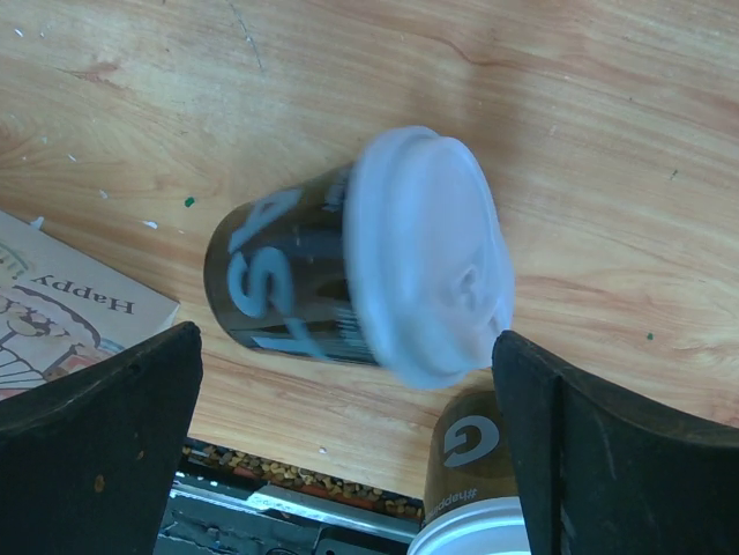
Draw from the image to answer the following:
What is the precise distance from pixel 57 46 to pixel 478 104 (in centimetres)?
18.3

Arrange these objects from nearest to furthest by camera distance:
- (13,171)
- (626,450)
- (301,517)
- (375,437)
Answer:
(626,450), (13,171), (375,437), (301,517)

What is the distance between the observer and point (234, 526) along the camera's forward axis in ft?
1.12

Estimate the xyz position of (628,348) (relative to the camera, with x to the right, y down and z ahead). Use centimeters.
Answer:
(13.1, 3.6, 25.0)

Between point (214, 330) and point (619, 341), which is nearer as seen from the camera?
point (619, 341)

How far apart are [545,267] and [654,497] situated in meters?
0.18

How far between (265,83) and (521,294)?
15.3cm

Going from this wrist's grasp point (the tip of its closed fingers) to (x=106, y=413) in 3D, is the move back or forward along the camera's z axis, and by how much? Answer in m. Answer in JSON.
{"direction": "back", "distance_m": 0.055}

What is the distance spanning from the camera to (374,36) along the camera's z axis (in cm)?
19.8

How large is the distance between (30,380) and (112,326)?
0.156 feet

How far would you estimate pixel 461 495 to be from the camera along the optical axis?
19.9 cm

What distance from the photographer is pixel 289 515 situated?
33.3 centimetres

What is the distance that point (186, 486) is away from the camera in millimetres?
331

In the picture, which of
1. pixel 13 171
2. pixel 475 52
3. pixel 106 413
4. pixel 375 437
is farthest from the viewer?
pixel 375 437

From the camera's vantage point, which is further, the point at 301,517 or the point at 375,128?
the point at 301,517

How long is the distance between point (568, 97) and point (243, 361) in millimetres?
208

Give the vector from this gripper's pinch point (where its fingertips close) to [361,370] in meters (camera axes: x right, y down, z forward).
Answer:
(0.003, 0.034, 0.122)

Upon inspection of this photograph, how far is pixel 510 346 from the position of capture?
129 mm

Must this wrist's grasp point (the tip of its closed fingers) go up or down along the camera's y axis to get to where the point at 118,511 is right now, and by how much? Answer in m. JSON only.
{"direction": "down", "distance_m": 0.030}

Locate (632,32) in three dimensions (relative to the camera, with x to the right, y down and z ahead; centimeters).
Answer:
(10.1, -9.4, 18.9)

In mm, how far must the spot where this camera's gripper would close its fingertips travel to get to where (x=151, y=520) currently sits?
68

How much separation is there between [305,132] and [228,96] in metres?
0.04

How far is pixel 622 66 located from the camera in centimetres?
19.4

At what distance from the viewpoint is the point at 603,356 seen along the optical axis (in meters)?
0.25

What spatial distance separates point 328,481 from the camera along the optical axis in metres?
0.33

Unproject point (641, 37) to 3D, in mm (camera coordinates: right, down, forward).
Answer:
(105, -92, 189)

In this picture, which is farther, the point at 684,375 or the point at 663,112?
the point at 684,375
